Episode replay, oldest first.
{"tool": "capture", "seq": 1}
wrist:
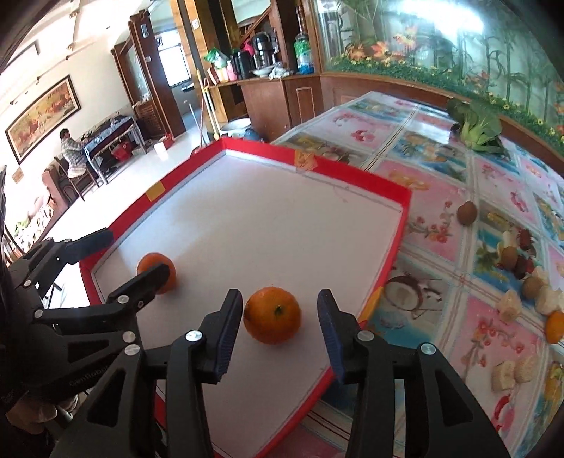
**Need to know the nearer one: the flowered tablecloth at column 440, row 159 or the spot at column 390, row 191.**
spot at column 390, row 191

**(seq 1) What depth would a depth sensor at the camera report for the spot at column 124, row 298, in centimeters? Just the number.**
10.0

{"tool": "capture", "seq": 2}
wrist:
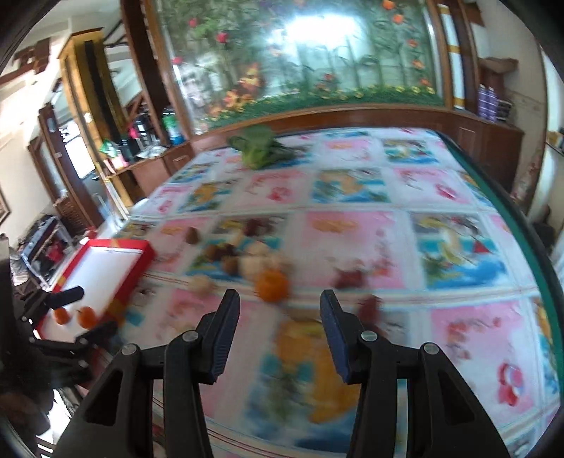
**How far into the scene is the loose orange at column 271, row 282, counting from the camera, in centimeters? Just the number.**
19.4

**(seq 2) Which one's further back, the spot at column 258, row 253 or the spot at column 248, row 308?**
spot at column 258, row 253

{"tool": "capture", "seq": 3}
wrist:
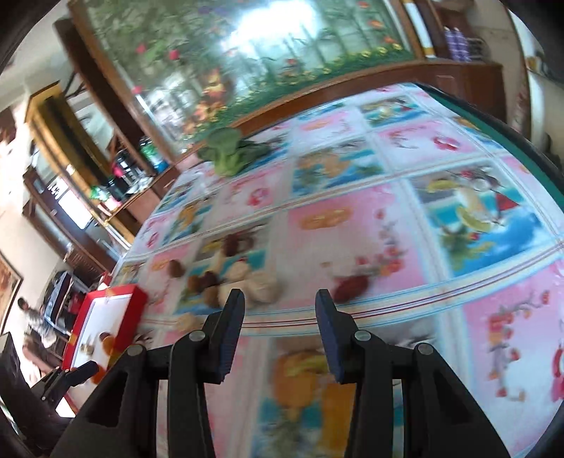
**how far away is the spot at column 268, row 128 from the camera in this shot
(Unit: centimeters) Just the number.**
53.7

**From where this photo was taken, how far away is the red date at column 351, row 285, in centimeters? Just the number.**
15.6

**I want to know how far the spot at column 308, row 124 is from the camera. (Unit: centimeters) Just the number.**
43.1

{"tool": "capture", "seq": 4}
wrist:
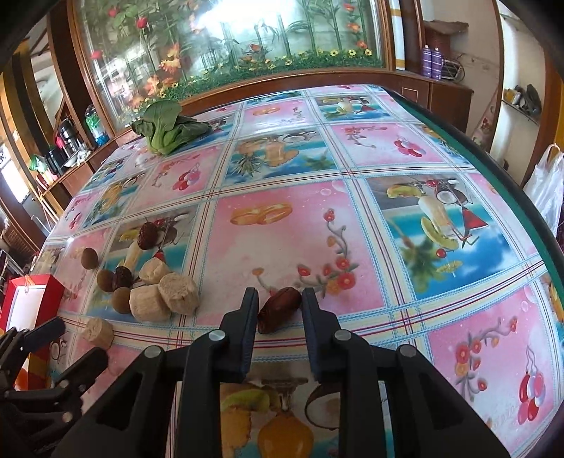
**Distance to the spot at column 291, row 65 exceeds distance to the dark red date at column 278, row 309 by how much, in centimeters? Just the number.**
78.5

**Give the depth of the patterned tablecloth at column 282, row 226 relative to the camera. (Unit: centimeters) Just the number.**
17.0

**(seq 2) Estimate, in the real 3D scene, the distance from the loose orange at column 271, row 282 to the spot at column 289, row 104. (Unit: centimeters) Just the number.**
127.5

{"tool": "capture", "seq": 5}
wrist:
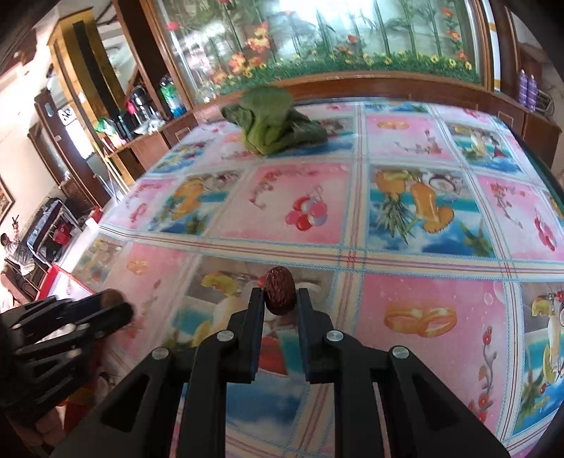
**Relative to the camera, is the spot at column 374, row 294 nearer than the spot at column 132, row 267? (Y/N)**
Y

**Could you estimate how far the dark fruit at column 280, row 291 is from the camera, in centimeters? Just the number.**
11.3

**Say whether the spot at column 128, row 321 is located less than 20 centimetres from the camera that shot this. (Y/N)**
Y

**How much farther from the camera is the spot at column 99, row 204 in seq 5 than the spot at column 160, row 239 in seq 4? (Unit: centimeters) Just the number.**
236.8

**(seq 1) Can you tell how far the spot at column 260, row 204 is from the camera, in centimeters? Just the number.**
21.5

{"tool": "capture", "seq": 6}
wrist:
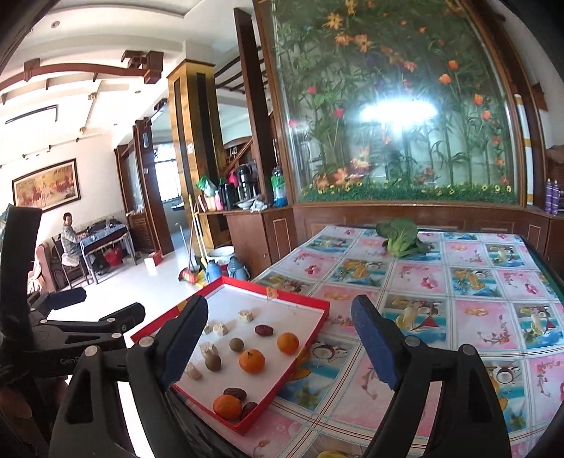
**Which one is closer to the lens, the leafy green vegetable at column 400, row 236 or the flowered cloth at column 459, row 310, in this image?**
flowered cloth

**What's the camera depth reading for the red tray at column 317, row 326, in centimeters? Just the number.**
30.9

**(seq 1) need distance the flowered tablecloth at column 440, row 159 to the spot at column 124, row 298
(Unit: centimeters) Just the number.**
39.8

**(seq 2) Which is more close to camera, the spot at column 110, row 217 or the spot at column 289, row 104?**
spot at column 289, row 104

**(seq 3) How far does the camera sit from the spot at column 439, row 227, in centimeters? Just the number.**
14.7

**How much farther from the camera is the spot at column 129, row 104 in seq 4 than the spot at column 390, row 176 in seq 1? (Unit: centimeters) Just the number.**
68.6

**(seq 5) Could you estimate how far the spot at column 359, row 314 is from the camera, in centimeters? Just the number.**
12.7

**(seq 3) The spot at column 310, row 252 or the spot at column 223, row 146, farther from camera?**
spot at column 223, row 146

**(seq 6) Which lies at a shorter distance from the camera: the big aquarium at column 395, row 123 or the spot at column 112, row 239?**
big aquarium at column 395, row 123

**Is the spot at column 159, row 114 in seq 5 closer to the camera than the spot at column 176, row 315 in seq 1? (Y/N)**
N

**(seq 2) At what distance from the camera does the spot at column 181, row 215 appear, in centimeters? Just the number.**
39.7

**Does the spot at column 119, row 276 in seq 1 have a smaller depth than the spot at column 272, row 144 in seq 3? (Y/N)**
Y

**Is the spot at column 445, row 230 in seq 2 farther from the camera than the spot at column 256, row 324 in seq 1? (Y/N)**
Y

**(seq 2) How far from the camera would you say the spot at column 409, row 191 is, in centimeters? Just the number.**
29.0

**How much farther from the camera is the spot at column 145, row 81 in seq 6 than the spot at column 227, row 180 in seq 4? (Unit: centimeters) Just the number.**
128.6

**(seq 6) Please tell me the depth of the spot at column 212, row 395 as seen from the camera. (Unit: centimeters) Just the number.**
21.5

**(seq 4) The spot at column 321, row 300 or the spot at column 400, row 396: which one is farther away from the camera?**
spot at column 321, row 300

